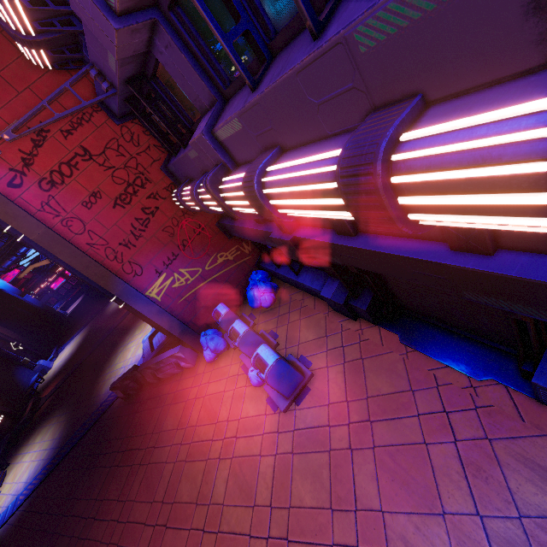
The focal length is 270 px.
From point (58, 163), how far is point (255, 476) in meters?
9.29

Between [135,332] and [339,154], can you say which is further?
[135,332]

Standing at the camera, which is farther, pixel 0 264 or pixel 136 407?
pixel 0 264

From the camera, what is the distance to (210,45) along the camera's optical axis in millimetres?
3869

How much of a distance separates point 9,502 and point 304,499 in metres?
15.6

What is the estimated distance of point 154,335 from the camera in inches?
544

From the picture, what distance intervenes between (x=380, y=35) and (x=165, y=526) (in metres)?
9.50

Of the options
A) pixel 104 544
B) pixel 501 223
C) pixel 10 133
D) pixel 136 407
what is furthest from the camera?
pixel 136 407

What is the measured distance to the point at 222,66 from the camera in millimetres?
4043

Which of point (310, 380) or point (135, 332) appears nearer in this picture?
point (310, 380)

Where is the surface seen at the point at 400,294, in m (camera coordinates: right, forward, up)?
(2.65, 5.72, -0.44)

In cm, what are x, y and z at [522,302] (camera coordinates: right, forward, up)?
(240, 263, -28)

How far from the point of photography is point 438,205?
5.48ft

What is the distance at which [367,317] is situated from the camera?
655 centimetres

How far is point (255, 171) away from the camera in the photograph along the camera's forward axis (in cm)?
330

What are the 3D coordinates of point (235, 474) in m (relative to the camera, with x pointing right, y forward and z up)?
(-0.87, 6.28, -4.62)

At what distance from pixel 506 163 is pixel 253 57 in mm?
3455

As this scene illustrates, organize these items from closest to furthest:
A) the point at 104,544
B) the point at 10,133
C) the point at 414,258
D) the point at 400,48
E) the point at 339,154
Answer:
the point at 400,48
the point at 339,154
the point at 414,258
the point at 10,133
the point at 104,544

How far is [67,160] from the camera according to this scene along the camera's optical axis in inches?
295

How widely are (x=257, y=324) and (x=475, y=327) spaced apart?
6.31m

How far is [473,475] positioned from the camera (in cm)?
394

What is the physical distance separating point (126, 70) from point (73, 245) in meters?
5.03

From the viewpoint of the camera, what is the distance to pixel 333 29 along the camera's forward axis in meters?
1.92
